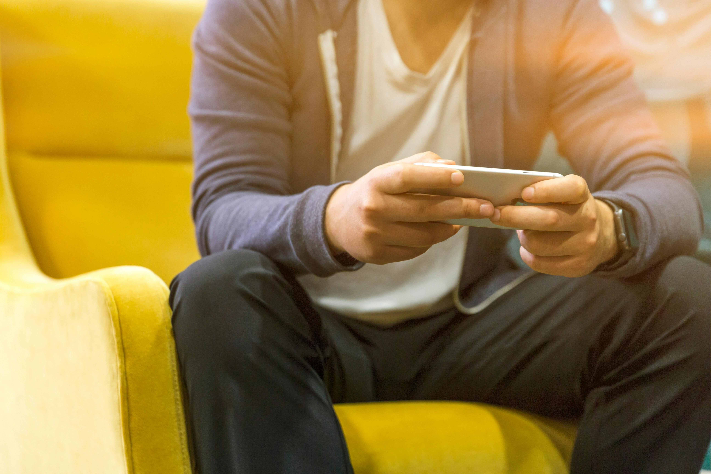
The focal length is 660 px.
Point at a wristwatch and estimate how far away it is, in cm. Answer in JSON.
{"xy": [622, 237], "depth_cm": 76.1}
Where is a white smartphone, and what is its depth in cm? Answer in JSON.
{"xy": [488, 187], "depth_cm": 60.4}
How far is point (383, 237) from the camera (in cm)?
64.4
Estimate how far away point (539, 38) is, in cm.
91.1
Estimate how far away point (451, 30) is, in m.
0.89
